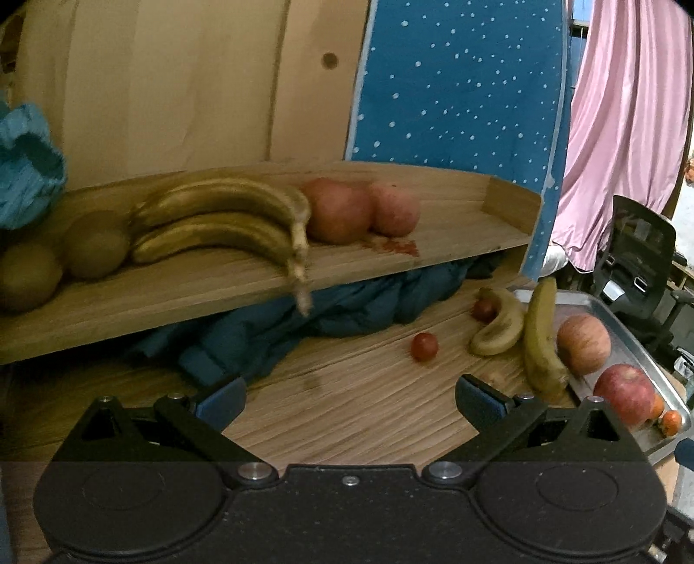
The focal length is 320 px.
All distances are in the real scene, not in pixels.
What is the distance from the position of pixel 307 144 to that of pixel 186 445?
31.4cm

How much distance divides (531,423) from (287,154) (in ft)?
1.037

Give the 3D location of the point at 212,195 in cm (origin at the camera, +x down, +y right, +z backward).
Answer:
(-8.5, -11.2, -23.9)

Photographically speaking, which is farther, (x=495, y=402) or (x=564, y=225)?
(x=564, y=225)

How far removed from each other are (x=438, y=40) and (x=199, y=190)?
342mm

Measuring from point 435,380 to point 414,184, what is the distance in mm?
262

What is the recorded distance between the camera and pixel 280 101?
10.65 inches

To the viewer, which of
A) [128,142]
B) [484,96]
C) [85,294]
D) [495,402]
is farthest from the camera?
[484,96]

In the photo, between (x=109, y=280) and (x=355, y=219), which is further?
(x=355, y=219)

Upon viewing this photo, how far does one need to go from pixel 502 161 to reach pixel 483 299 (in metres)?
0.302

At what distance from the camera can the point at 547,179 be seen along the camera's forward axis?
523mm

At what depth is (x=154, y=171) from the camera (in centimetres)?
24.3

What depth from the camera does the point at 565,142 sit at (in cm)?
49.2

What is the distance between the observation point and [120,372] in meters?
0.214

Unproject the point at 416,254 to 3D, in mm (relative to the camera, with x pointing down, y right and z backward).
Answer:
(-46, 68, -325)

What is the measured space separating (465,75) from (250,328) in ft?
1.435

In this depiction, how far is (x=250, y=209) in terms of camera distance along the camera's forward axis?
0.257m

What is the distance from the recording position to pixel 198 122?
9.63 inches

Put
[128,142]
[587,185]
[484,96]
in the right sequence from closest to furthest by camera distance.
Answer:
[128,142]
[484,96]
[587,185]

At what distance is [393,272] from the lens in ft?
1.006

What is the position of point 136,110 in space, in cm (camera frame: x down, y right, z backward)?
(-16.7, -18.9, -20.4)

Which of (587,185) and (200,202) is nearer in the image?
(200,202)

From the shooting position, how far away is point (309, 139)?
30.9cm
